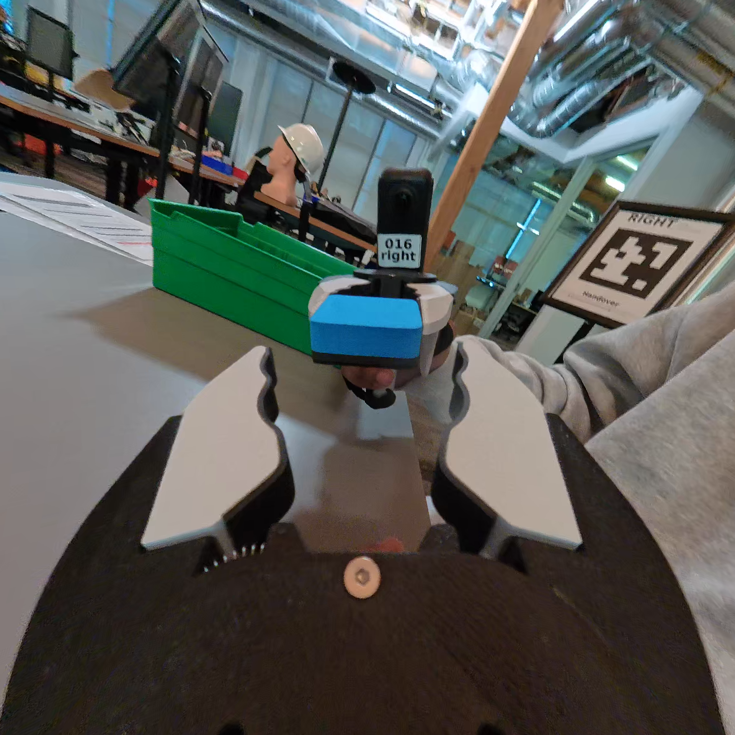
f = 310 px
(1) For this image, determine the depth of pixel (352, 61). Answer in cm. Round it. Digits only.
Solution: 431
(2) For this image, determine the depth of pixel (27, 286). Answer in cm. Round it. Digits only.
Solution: 29
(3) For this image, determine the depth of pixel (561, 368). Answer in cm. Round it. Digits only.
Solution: 39
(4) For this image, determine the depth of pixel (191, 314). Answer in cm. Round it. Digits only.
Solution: 37
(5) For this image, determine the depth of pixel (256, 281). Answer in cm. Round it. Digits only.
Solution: 37
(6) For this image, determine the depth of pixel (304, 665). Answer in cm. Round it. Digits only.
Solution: 4
